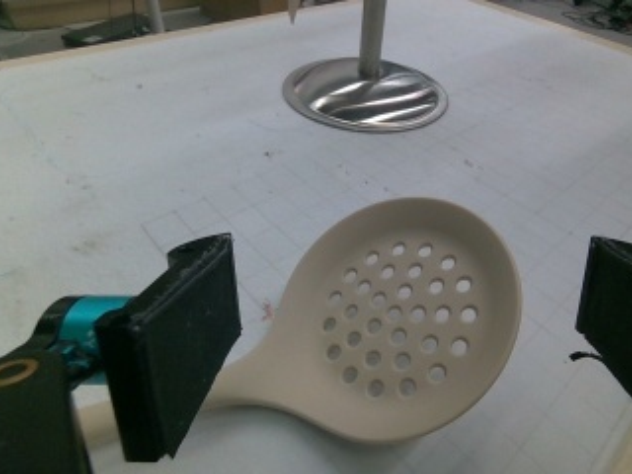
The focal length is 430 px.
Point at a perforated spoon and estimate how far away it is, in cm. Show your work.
Position in the image: (382, 352)
Opposite edges: (322, 427), (473, 214)
Size in the image = √((473 − 322)² + (427 − 214)²) = 261 px
Real size ≈ 10.2 cm
Depth = focal length × real size / size in the image = 430 × 10.2 / 261 = 16.8 cm
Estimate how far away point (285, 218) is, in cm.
25.8
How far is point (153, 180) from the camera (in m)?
0.274
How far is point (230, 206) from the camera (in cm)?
26.2
